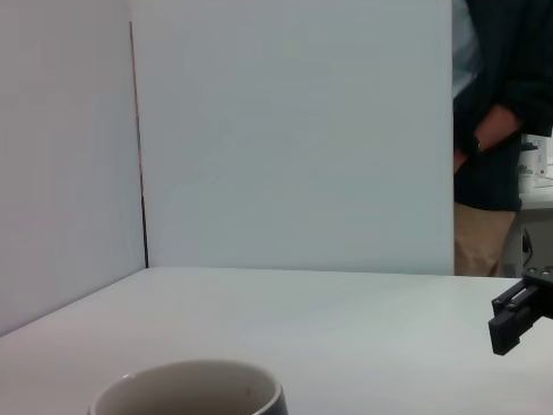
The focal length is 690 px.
What's the depth of the surface at x=3, y=288 in this frame?
a: 65.3 centimeters
b: 37.7 centimeters
c: 196.4 centimeters
d: 113.3 centimeters
-> a
How far away does the surface at x=137, y=381 sit from the point where this was shot?
a: 51.3 centimeters
b: 11.8 centimeters
c: 19.3 centimeters
d: 31.4 centimeters
-> d
What depth does the camera see the surface at x=102, y=249 at?
a: 13.6 centimeters
b: 24.6 centimeters
c: 44.2 centimeters
d: 79.6 centimeters
-> d
Could you work out the distance between the surface at x=451, y=303 and the surface at x=157, y=98?
a: 104.7 centimeters
b: 42.6 centimeters
c: 66.7 centimeters
-> b
Tell me the distance from the camera to the surface at x=157, y=98.
a: 20.5 centimeters
b: 84.7 centimeters
c: 41.6 centimeters
-> b
